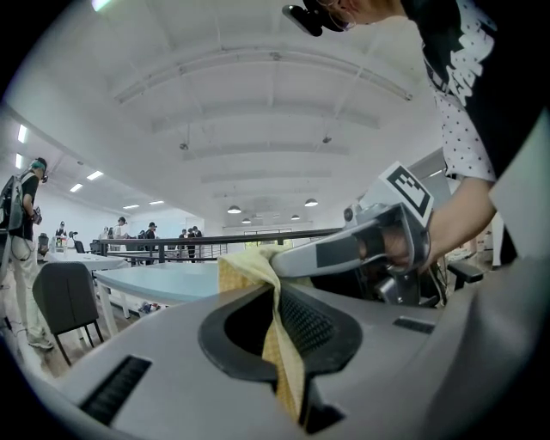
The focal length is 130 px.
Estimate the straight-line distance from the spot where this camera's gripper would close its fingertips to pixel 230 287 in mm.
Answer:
50

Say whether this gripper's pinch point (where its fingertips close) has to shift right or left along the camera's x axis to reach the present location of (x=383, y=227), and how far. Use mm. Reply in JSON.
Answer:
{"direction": "right", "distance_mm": 93}

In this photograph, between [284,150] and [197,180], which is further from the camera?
[197,180]

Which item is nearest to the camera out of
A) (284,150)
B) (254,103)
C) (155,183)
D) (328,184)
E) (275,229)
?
(254,103)

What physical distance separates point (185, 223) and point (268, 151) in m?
4.658

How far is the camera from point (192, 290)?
0.432 m

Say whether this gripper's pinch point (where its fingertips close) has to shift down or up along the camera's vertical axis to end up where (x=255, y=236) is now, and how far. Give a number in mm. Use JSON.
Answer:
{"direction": "down", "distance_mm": 121}

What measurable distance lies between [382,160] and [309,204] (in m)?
2.919

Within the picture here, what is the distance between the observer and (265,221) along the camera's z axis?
7.326m

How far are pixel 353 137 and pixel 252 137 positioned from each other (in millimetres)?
3000

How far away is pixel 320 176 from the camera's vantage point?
5216 mm

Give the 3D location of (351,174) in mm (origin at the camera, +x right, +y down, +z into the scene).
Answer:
(2780, -1641, 4079)

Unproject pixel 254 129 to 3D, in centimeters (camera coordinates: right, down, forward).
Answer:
(-47.6, -235.6, 294.8)

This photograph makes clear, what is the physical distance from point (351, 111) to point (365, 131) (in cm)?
97.5

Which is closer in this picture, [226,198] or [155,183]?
[155,183]

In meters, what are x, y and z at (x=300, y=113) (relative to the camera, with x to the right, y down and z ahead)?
(0.591, -2.310, 2.324)

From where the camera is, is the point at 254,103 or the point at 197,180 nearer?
the point at 254,103

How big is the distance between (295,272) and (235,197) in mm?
6552

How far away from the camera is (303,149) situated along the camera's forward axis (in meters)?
3.732

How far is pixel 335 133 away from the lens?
3.067m

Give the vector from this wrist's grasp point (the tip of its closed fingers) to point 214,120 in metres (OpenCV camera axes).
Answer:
(-1.307, -2.254, 2.201)

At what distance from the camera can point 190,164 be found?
385.3cm

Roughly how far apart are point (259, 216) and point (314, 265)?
7144 mm

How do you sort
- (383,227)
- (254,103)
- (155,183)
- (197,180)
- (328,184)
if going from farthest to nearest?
1. (328,184)
2. (197,180)
3. (155,183)
4. (254,103)
5. (383,227)

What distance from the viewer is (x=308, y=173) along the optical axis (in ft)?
16.832

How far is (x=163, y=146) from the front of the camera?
2.642 metres

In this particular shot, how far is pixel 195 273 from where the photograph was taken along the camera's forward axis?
0.715 meters
